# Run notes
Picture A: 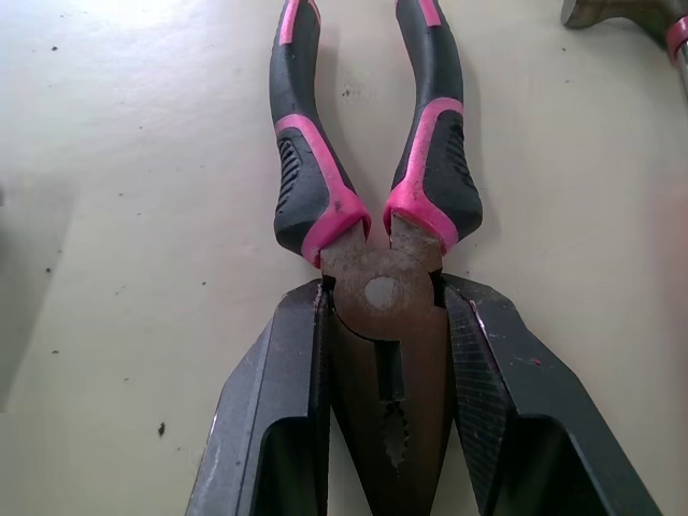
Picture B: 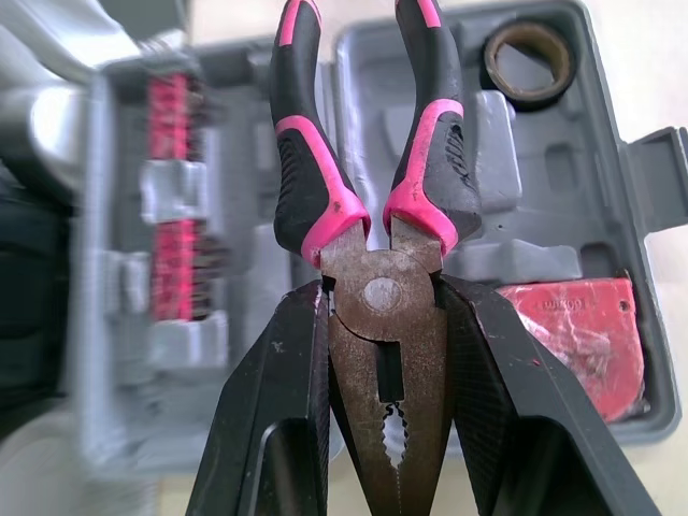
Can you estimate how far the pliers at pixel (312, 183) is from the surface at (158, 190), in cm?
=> approx 12.8 centimeters
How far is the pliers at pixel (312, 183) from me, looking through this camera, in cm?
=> It's 9.5 centimeters away.
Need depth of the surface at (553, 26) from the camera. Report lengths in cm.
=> 19.4 centimeters.
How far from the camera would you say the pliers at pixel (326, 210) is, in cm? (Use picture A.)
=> Roughly 9.4 centimeters.
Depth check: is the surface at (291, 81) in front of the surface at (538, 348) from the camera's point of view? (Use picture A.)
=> No.
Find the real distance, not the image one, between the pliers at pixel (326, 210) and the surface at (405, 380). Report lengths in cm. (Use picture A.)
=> I get 4.0 centimeters.
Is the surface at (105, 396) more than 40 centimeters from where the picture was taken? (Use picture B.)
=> No.
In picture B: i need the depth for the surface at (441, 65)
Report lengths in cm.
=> Roughly 10.6 centimeters.
